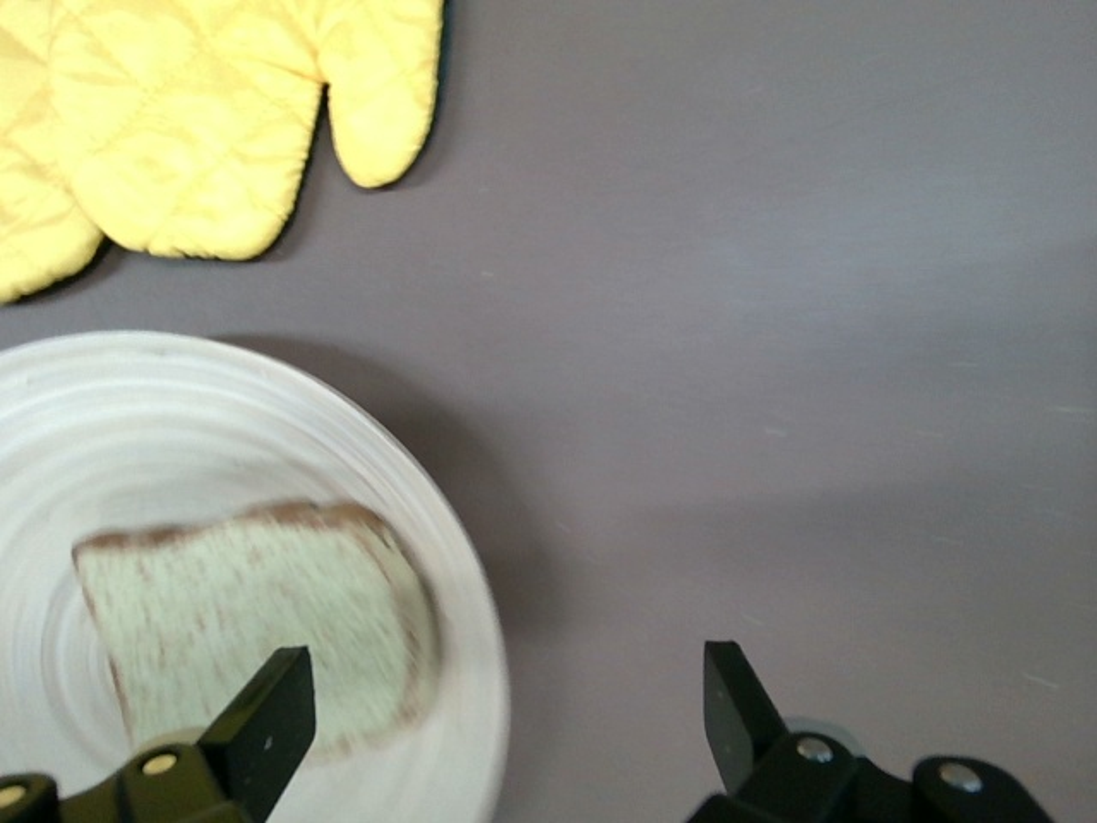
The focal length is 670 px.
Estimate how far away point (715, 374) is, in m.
0.298
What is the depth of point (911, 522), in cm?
30.1
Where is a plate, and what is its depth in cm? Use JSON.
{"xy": [134, 429], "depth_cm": 27.1}
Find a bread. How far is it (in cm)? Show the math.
Location: (192, 604)
Edges: (110, 662), (430, 608)
Size in the image = √((430 - 110)² + (662 - 608)²) = 325 px
Actual size ≈ 13.8 cm
Distance from the camera = focal length · actual size / size in the image = 670 · 13.8 / 325 = 28.4 cm
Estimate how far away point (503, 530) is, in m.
0.306
